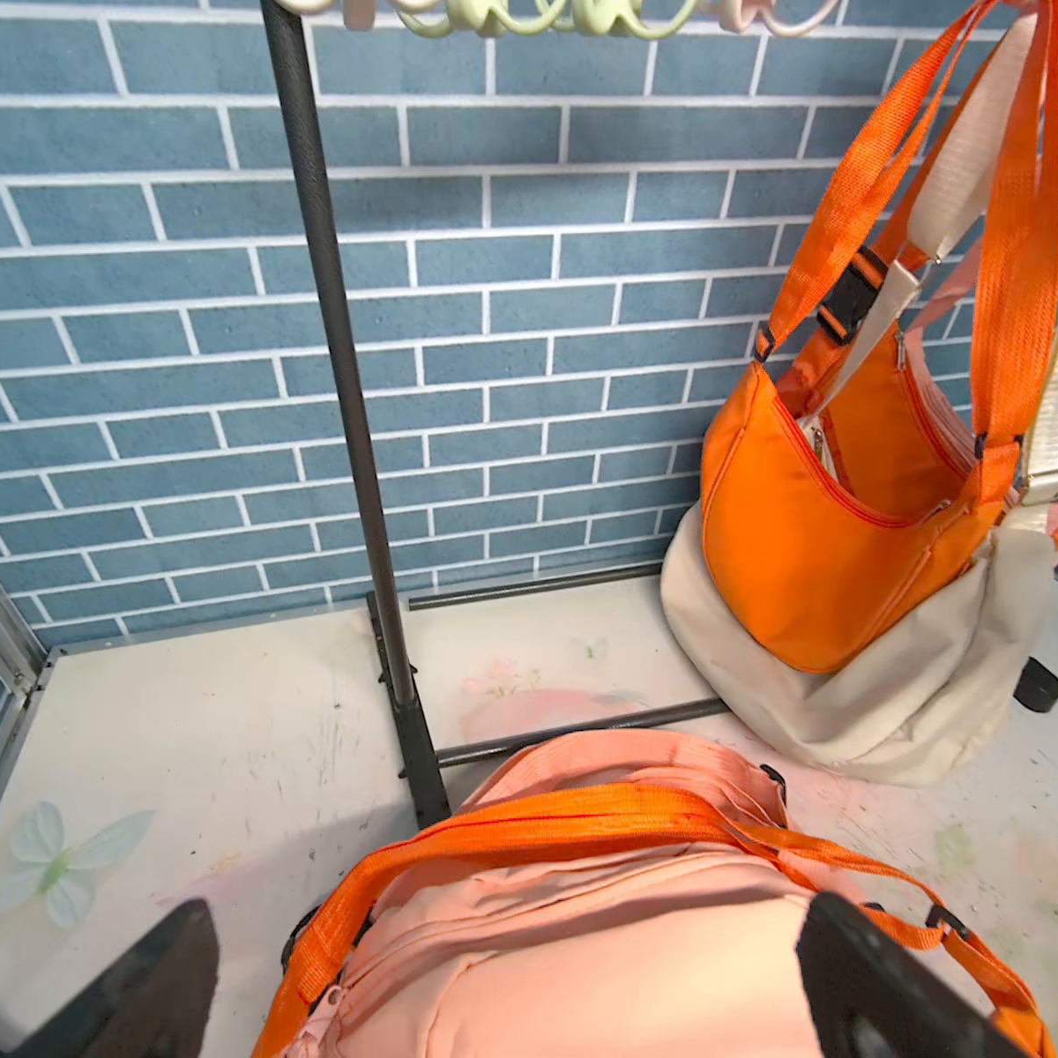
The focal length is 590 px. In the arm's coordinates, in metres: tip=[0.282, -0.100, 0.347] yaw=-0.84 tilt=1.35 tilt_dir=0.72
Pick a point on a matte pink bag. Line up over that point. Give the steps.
Matte pink bag: pixel (577, 972)
Spot straight below the gripper: below the image
Error right in the image ≈ 0.041 m
Error up in the image ≈ 0.057 m
Image right, in the arm's axes = (cos(yaw), sin(yaw)) = (cos(-0.84), sin(-0.84)) = (0.667, -0.745)
Image up, in the arm's axes = (-sin(yaw), cos(yaw)) = (0.745, 0.667)
Move = error right · image right + error up · image up = 0.041 · (0.667, -0.745) + 0.057 · (0.745, 0.667) = (0.070, 0.007) m
New position = tip + move = (0.282, -0.100) + (0.070, 0.007) = (0.352, -0.093) m
Length of the move = √(0.070² + 0.007²) = 0.070 m
Lined up to begin with (within 0.02 m)? 0.070 ≥ 0.02, so no
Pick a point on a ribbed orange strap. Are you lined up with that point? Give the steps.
Ribbed orange strap: pixel (551, 817)
Spot straight below the gripper: below the image
Error right in the image ≈ 0.037 m
Error up in the image ≈ 0.147 m
Image right, in the arm's axes = (cos(yaw), sin(yaw)) = (cos(-0.84), sin(-0.84)) = (0.667, -0.745)
Image up, in the arm's axes = (-sin(yaw), cos(yaw)) = (0.745, 0.667)
Move = error right · image right + error up · image up = 0.037 · (0.667, -0.745) + 0.147 · (0.745, 0.667) = (0.134, 0.070) m
New position = tip + move = (0.282, -0.100) + (0.134, 0.070) = (0.416, -0.030) m
Length of the move = √(0.134² + 0.070²) = 0.151 m
Lined up (within 0.02 m)? 0.151 ≥ 0.02, so no
